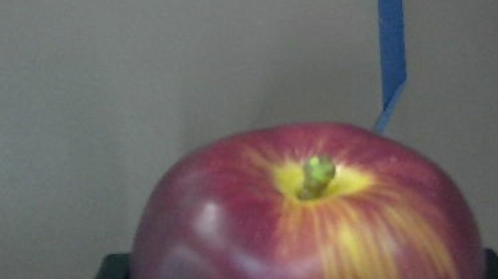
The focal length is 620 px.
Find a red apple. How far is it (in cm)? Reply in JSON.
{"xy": [308, 263], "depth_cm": 13.4}
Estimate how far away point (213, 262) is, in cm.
13.7
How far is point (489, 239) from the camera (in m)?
0.240
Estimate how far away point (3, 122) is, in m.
0.227
